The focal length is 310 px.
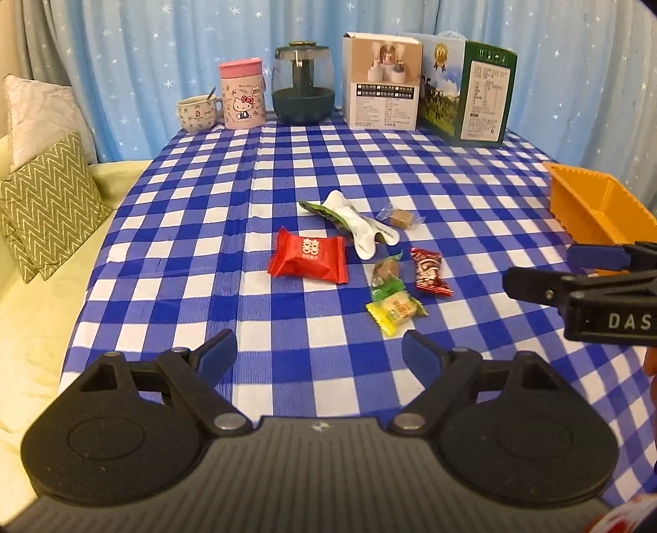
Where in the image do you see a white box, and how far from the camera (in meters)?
(382, 82), 0.480 meters

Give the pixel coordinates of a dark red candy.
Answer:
[429, 270]

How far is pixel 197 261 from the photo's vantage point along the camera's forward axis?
0.928 ft

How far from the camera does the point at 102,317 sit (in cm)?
22.9

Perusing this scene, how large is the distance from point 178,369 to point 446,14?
0.91 m

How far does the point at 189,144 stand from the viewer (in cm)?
50.6

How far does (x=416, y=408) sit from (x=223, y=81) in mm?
613

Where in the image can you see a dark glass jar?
(303, 84)

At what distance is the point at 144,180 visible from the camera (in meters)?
0.41

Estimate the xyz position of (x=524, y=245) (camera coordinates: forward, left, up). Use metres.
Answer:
(0.301, -0.241, 0.016)

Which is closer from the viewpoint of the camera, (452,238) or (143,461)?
(143,461)

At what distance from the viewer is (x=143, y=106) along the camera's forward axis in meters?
0.87

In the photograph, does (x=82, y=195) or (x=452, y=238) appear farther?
(x=82, y=195)

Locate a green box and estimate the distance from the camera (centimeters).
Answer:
[472,90], 41.8 centimeters

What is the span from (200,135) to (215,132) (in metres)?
0.03

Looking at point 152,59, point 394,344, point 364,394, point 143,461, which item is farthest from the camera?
point 152,59

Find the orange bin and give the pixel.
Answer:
(595,205)

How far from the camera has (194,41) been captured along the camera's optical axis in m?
0.69

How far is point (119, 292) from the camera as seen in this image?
0.824ft

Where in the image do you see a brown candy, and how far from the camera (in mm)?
(400, 217), 320 mm

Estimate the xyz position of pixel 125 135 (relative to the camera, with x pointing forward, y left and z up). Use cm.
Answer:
(92.7, 73.9, 47.5)

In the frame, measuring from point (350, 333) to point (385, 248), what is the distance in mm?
106

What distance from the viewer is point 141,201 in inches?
14.13
